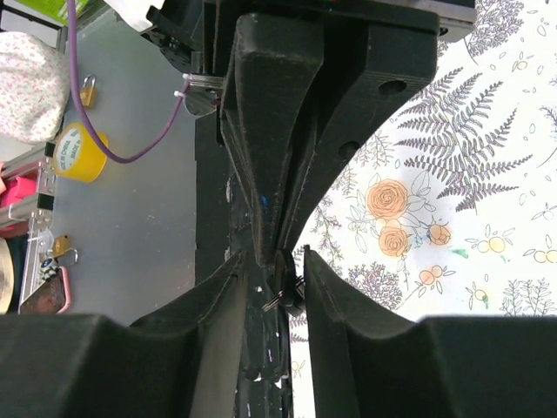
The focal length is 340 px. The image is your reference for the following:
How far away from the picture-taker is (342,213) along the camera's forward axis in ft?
1.142

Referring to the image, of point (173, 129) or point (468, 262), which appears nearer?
point (468, 262)

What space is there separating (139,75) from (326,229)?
1.500 ft

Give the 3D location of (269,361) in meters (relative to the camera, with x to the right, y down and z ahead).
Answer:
(-0.010, 0.157, 0.359)

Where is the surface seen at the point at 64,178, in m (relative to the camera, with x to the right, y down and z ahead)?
(-0.415, -0.066, 0.658)

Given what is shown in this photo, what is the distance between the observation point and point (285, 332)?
35.8 cm

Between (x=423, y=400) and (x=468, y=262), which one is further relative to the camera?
(x=468, y=262)

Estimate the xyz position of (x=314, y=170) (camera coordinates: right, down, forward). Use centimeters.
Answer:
(1.4, -1.6, 13.2)

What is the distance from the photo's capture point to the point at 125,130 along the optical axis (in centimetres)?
58.1

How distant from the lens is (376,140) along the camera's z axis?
1.131ft

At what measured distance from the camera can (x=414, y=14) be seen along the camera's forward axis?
89 mm

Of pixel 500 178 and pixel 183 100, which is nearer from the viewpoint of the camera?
pixel 500 178

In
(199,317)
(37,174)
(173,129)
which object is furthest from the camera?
(37,174)

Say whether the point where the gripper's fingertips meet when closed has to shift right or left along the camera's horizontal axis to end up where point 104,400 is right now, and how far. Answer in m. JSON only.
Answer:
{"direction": "left", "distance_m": 0.016}

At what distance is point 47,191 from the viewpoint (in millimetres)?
686

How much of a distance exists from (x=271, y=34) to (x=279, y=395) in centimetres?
34.9

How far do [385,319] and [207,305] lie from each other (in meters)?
0.043

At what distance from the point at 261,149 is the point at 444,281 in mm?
238

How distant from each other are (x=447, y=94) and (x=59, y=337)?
0.358m

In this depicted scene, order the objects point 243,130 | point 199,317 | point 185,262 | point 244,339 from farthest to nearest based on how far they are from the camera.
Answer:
1. point 185,262
2. point 244,339
3. point 243,130
4. point 199,317

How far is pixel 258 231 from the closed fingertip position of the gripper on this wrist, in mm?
15

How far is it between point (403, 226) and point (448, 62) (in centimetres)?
16.3

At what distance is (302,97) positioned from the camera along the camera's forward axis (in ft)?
0.323

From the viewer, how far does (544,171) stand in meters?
0.268

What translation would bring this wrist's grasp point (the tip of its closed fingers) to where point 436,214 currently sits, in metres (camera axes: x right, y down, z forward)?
(0.141, -0.017, 0.153)

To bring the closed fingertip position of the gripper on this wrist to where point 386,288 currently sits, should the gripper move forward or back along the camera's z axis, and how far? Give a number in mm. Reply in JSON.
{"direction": "forward", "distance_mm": 163}

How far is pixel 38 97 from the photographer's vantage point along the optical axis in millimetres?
658
